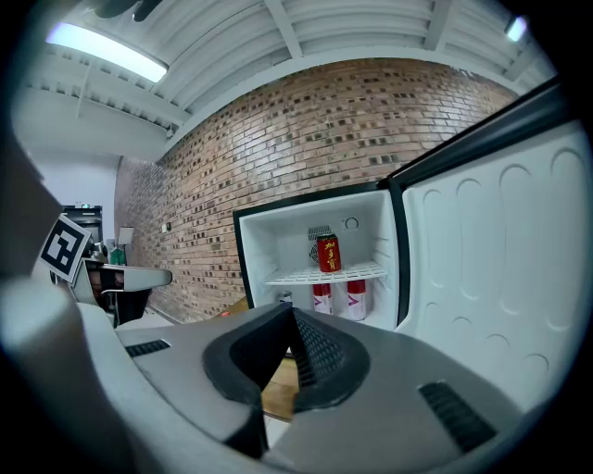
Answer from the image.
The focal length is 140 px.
Estimate the distance between the camera and point (334,140). [m] A rough figure will do. About 0.76 meters.
Which one is farther, camera-wise: point (283,281) or point (339,290)? That's point (339,290).
How big is the depth gap between point (206,292) and point (318,125)? [m] A rough figure will do. Point (206,292) is farther by 0.39 meters.
Tell me the distance between the camera and point (346,235). [m] A rough figure will do. Point (346,235) sits about 0.49 meters away.
Point (275,299) closer than 0.24 meters to the lens? Return a boolean. False
Could you work out the distance between point (346,235) and point (283,281)? [m] A rough figure will do. About 0.28 meters, straight-line.
How far are point (339,290) and point (275,299) from each other? [m] A rough figure will do. 0.23 meters
